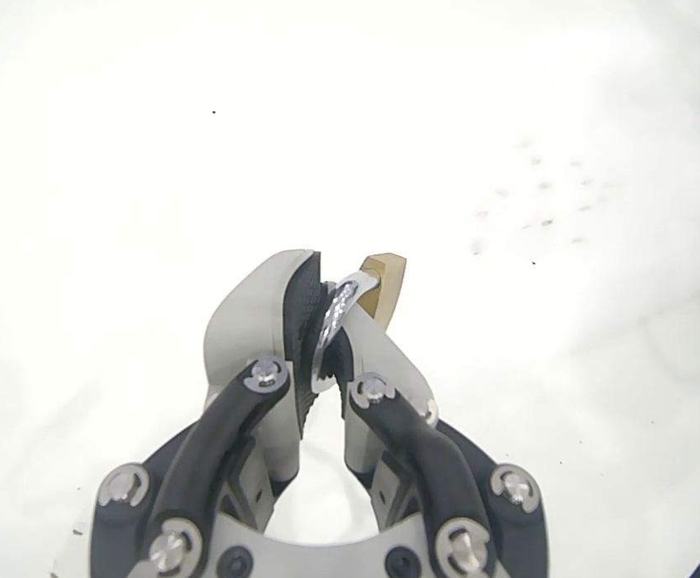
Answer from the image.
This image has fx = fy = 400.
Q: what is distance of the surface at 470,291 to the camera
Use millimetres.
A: The surface at 470,291 sits about 241 mm away.
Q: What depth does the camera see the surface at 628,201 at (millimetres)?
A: About 270 mm.
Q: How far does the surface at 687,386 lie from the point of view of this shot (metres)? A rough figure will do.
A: Estimated at 0.26 m.
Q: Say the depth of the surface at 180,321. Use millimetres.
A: 212 mm, roughly.
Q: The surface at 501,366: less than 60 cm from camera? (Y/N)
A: Y
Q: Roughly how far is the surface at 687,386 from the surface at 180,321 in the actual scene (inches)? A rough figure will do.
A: approx 12 in
